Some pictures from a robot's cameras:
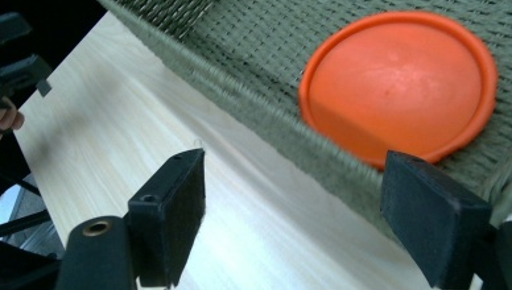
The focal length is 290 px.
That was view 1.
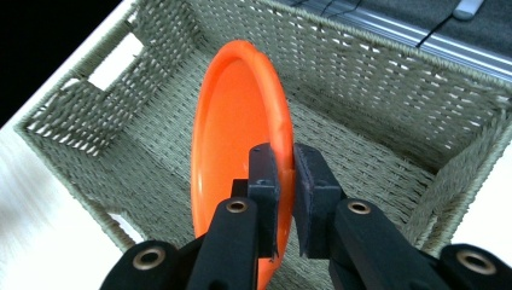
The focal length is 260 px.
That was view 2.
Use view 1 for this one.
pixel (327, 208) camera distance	0.239 metres
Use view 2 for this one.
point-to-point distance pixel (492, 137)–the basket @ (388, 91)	0.093 metres
